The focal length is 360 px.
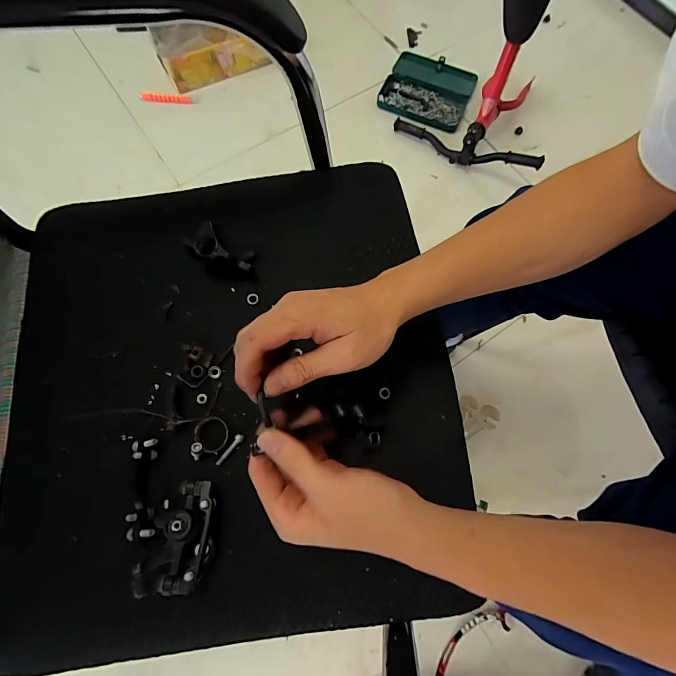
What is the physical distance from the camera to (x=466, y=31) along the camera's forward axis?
1.122 meters

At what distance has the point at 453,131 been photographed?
1.013m

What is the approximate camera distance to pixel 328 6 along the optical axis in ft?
3.957

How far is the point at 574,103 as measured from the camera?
3.489ft

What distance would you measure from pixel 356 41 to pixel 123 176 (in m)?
0.897

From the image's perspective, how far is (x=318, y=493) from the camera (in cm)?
20.8

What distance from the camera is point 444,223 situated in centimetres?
111.3

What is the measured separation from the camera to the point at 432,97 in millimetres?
1044

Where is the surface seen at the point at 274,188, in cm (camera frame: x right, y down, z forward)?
(-7.5, -17.6, 42.4)

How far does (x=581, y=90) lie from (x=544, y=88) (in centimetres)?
12.0

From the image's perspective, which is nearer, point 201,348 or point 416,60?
point 201,348

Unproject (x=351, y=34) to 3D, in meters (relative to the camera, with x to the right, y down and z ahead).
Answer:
(0.046, -1.026, 1.217)

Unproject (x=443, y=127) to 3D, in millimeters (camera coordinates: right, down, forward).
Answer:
(296, -590, 1013)

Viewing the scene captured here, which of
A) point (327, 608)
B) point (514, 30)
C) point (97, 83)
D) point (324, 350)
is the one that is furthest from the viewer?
point (97, 83)

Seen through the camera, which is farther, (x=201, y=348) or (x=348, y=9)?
(x=348, y=9)

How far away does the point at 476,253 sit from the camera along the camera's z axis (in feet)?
0.924

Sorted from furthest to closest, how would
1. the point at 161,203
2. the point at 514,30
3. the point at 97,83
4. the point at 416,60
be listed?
the point at 416,60, the point at 97,83, the point at 514,30, the point at 161,203

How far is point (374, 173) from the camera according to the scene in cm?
43.9

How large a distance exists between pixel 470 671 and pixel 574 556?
0.697 meters

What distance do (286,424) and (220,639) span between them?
21.5 centimetres

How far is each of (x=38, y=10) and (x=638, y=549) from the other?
1.744 feet

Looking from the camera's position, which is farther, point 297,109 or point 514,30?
point 514,30

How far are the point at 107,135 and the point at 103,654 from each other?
3.515 feet
